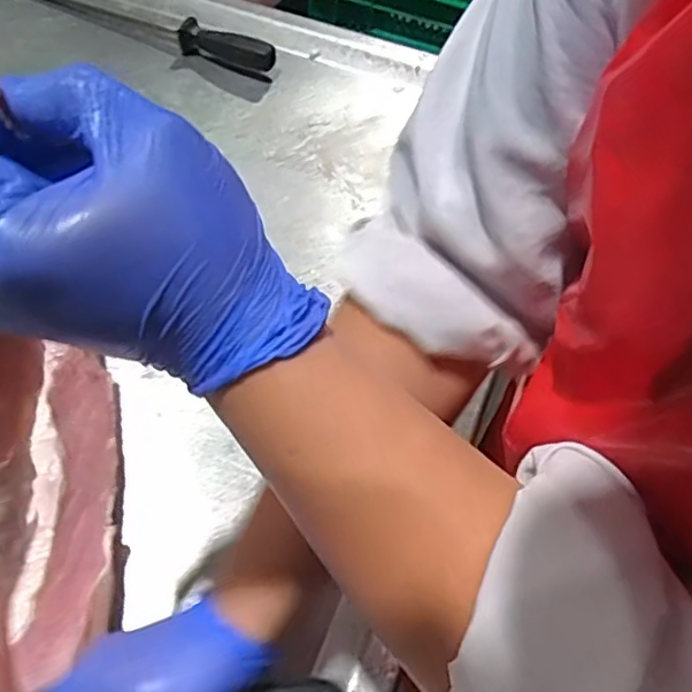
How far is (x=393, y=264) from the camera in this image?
35.4 centimetres

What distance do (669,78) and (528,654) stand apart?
0.172 m

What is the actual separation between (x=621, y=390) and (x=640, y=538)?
0.288 ft

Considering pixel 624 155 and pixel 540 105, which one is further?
pixel 540 105

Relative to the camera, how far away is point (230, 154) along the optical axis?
0.735m

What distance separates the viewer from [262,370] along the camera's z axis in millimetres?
205

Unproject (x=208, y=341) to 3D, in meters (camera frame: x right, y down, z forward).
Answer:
(-0.041, -0.002, 0.205)

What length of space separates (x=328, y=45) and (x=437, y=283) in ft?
1.951

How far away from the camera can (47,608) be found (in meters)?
0.412

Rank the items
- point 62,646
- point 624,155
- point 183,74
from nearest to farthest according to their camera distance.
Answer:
1. point 624,155
2. point 62,646
3. point 183,74

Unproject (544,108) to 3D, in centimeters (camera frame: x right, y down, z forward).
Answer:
(8.4, -10.1, 28.7)

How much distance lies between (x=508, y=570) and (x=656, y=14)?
0.593 ft

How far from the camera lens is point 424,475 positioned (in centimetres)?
20.7

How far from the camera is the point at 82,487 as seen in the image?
465 mm

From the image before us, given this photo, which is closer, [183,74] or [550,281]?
[550,281]

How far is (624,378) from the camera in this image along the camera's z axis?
0.911ft

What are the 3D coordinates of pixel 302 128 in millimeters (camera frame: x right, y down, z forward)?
(-50, -250, 771)

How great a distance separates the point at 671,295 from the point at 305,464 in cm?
14.0

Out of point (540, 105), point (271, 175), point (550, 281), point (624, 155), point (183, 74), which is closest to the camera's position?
point (624, 155)

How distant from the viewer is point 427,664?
0.206 m

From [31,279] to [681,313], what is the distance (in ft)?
0.683

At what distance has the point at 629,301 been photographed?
0.850 feet

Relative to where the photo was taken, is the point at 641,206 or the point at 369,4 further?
the point at 369,4
